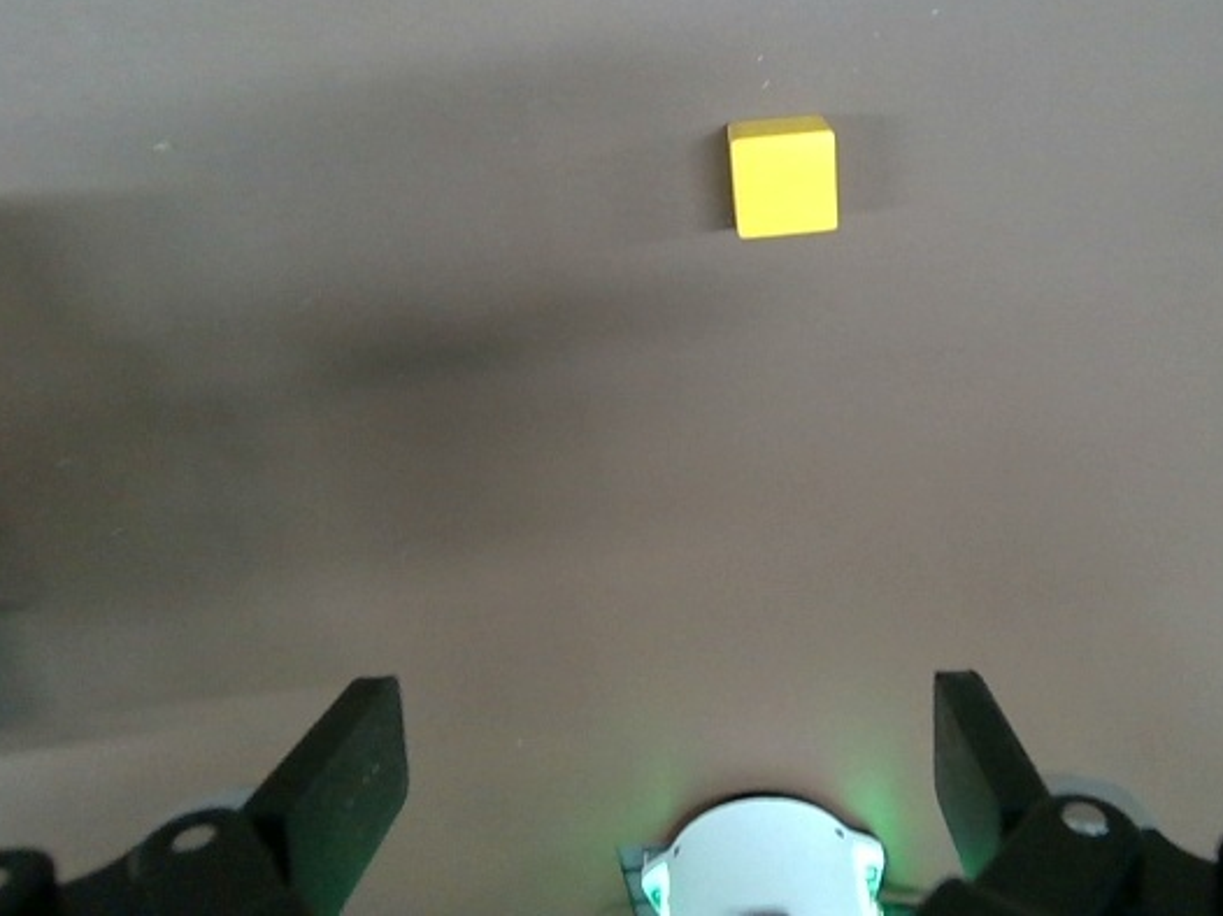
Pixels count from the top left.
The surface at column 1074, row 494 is zero centimetres above the table.
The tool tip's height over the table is thirty-six centimetres.
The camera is forty-eight centimetres above the table.
